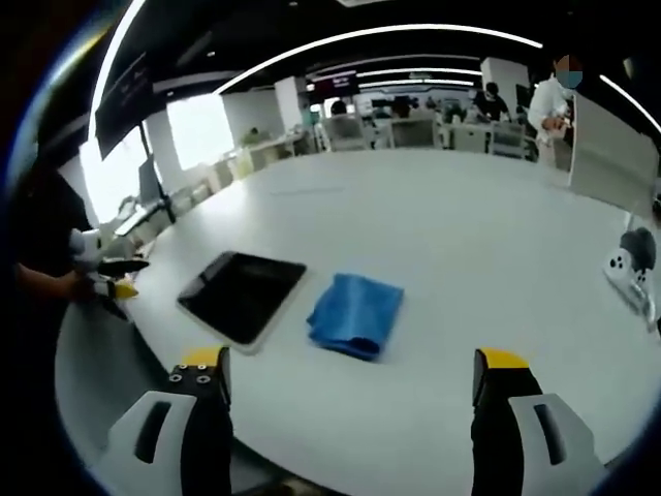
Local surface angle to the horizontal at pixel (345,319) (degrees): 28
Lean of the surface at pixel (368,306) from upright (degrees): 75
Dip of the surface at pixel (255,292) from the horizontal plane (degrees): 1
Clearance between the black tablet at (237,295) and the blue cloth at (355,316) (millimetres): 60
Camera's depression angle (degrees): 34
